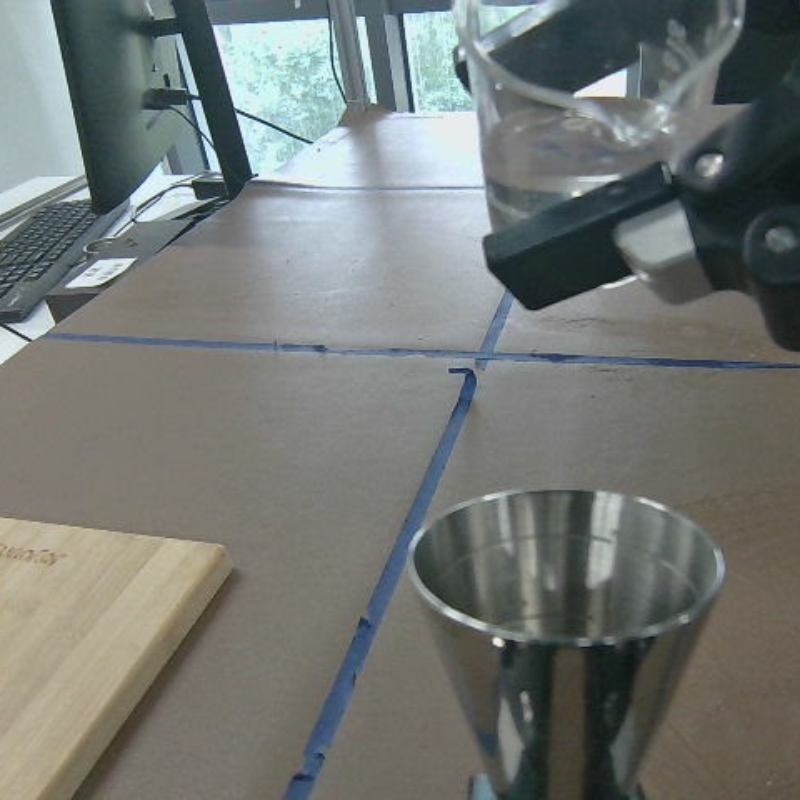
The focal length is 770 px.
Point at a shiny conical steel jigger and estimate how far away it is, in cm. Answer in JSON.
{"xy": [567, 599], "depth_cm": 20.9}
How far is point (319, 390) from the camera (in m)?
0.57
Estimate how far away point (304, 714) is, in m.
0.34
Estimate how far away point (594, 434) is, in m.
0.50
